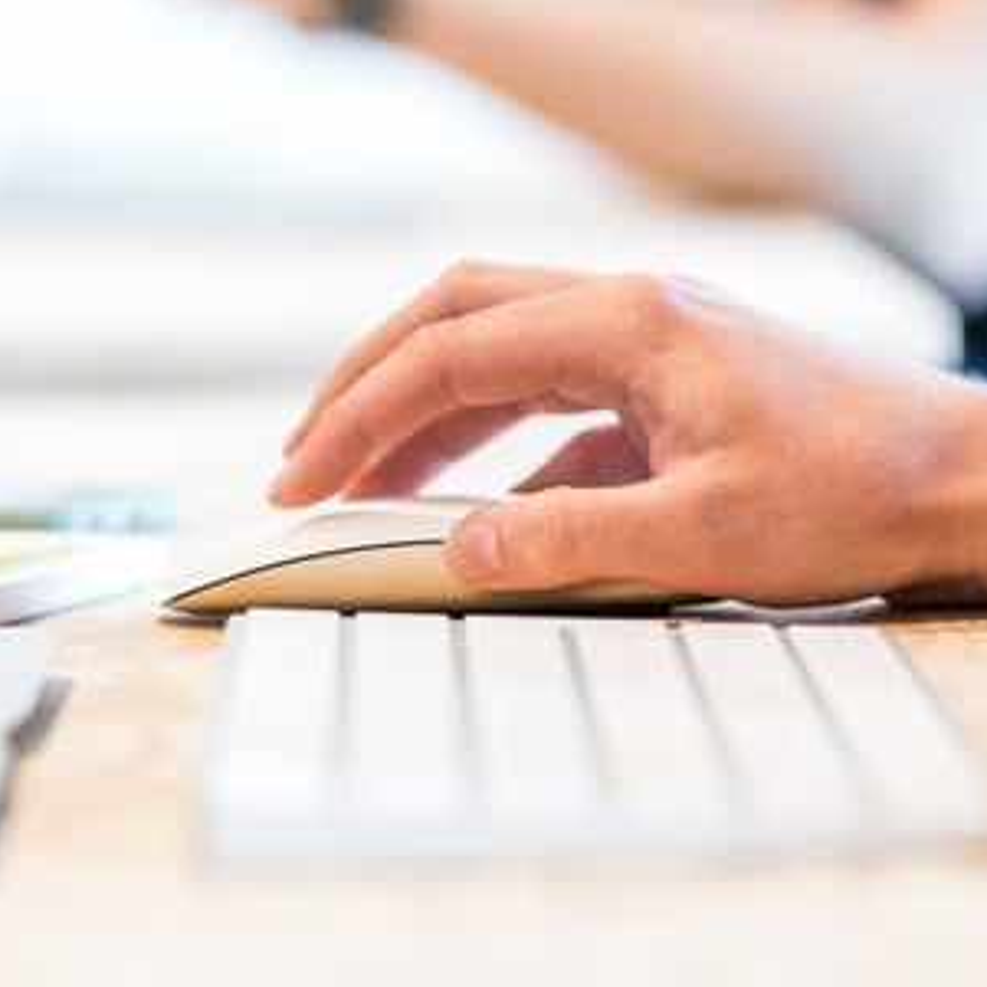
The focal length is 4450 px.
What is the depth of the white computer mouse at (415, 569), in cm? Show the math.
Opposite edges: (163, 606), (697, 599)
True size ~ 10.4 cm
Size in the image = sqrt((697 - 163)**2 + (606 - 599)**2) = 534 px
Depth = focal length * true size / size in the image = 4450 * 10.4 / 534 = 86.7 cm
